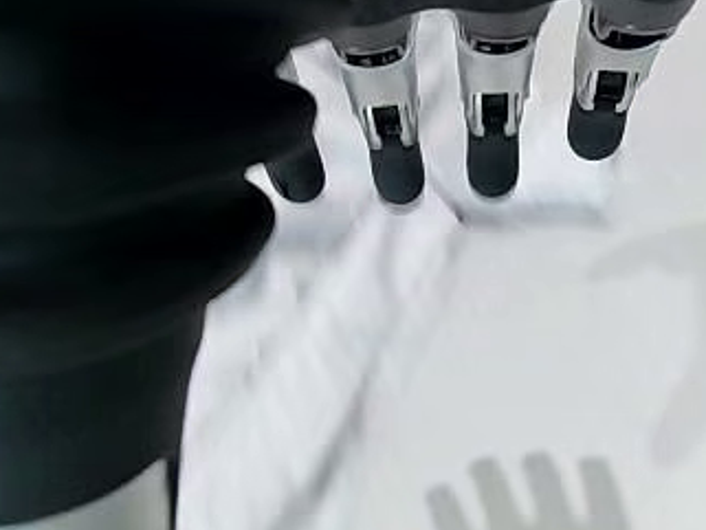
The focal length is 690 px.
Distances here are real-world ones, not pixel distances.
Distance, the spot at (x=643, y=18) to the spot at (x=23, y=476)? 10.1 centimetres
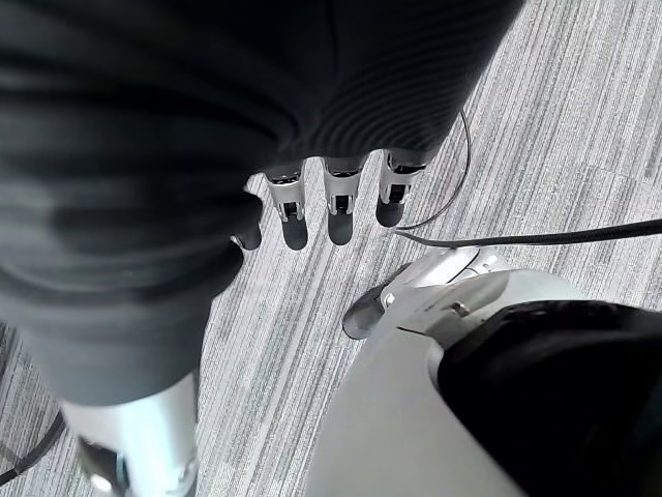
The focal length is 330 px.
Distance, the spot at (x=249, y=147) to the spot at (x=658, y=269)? 82.5 centimetres
